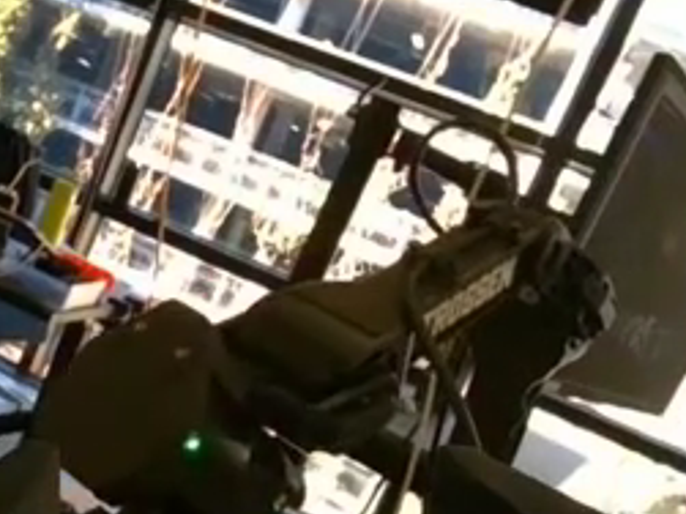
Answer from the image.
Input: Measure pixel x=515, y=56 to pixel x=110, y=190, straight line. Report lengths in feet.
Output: 5.5
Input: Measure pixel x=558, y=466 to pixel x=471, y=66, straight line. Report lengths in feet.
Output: 5.2
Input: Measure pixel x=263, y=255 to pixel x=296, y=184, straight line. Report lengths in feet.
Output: 1.0
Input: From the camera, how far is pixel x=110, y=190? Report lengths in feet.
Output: 12.0
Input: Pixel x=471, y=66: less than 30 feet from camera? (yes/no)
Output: Yes
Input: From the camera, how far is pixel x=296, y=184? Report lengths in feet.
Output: 11.8
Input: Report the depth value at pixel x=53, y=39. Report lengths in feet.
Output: 12.0
